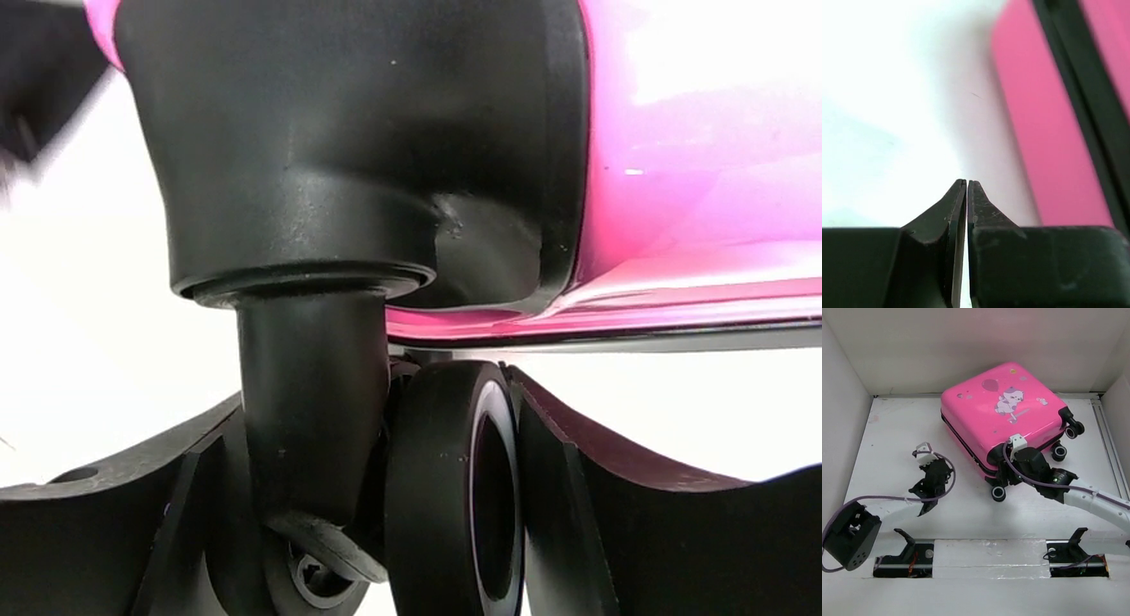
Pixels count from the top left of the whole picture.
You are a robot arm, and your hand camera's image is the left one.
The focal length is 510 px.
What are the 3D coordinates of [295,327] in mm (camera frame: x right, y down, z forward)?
(-19, 3, 84)

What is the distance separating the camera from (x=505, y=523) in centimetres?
10.2

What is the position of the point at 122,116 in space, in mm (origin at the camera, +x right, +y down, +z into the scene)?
(-192, -129, 332)

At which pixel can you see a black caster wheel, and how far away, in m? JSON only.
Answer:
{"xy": [450, 493], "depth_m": 0.082}

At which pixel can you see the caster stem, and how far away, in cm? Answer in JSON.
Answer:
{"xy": [315, 411], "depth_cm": 8.5}

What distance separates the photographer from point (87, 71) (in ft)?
0.629

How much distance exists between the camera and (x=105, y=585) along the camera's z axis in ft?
0.204

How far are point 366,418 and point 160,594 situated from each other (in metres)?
0.040

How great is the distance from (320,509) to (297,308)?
0.034m

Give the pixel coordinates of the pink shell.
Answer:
(694,143)

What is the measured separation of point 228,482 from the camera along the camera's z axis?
9.5cm

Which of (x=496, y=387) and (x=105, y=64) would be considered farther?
(x=105, y=64)

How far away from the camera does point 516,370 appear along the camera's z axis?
0.137 meters

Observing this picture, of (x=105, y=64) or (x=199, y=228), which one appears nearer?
(x=199, y=228)

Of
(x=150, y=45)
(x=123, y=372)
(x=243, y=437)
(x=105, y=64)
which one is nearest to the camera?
(x=150, y=45)

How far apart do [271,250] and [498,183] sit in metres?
0.043

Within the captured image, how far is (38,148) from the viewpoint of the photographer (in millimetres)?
179

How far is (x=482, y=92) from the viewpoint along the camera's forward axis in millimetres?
82

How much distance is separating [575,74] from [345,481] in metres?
0.078

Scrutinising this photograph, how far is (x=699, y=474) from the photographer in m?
0.071
